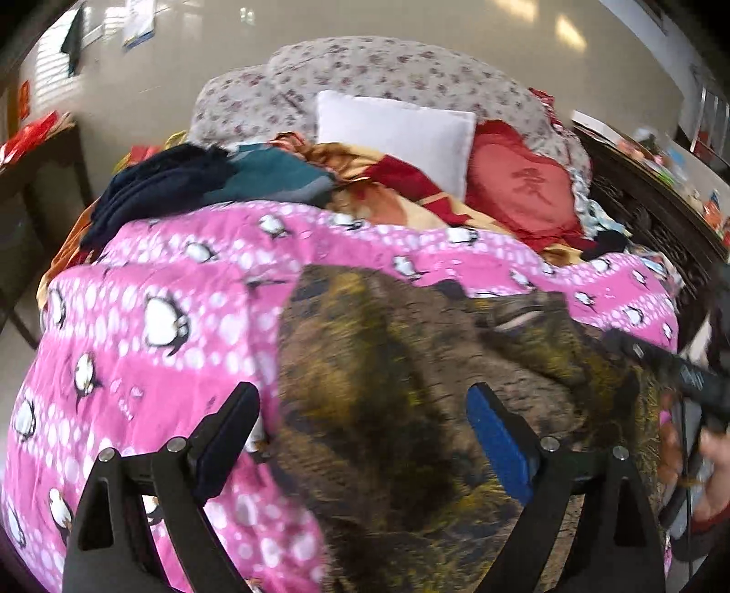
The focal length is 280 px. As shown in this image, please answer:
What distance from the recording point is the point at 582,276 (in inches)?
17.29

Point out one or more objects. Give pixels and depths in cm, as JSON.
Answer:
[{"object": "white square pillow", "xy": [396, 137], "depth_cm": 55.4}, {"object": "red heart-shaped cushion", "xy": [519, 192], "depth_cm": 59.9}]

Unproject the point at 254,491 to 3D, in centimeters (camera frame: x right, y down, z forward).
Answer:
(-7.2, 12.0, 14.5)

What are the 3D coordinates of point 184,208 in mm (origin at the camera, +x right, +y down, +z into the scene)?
(-268, -147, 337)

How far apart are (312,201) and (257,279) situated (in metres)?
0.27

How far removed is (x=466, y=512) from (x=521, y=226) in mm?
665

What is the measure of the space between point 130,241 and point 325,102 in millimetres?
548

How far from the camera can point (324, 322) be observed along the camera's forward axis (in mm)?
190

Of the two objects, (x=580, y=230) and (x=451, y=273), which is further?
(x=580, y=230)

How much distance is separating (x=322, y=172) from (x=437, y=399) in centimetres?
48.2

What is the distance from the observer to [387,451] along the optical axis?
0.16 m

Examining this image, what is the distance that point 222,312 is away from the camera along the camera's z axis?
190 millimetres

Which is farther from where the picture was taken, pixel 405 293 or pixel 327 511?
pixel 405 293

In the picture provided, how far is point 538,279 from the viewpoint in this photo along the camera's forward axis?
395 mm

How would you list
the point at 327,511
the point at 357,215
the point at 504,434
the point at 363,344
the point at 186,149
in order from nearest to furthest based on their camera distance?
the point at 504,434 < the point at 327,511 < the point at 363,344 < the point at 186,149 < the point at 357,215

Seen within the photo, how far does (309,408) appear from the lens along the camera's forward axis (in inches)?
6.28

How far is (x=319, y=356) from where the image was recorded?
0.579 feet

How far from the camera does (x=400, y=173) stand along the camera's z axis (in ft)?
1.66
